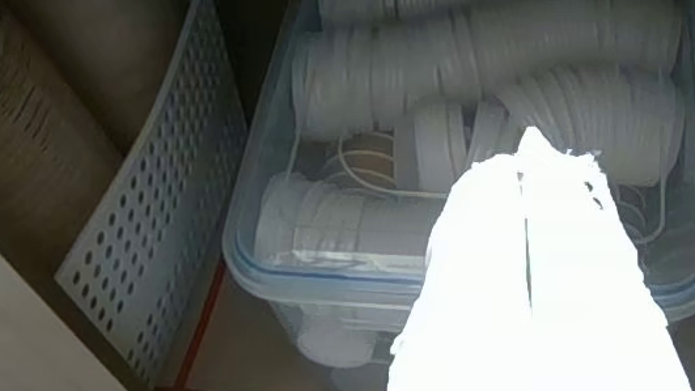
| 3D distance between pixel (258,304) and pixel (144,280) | 5 in. |
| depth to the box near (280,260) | 20 in. |
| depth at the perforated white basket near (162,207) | 27 in. |
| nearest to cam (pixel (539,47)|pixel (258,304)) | Pixel (539,47). |
